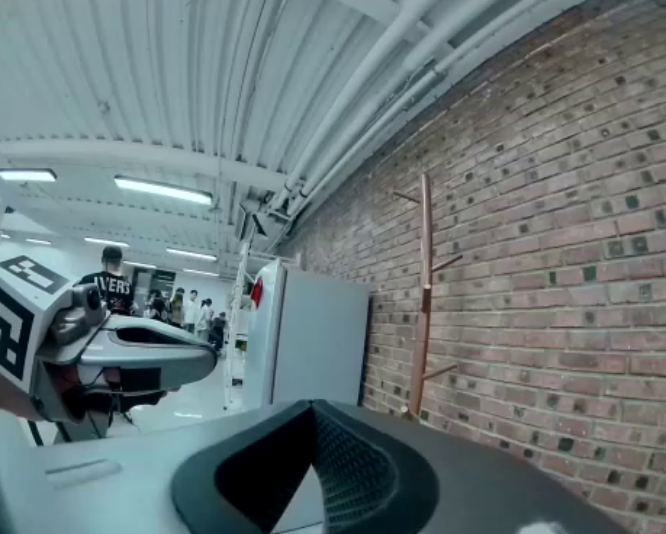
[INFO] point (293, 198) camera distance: 2.3m
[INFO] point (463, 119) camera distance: 0.9m
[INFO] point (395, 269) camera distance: 1.1m
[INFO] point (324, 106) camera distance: 1.6m
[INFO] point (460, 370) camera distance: 0.7m
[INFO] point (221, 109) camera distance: 1.6m
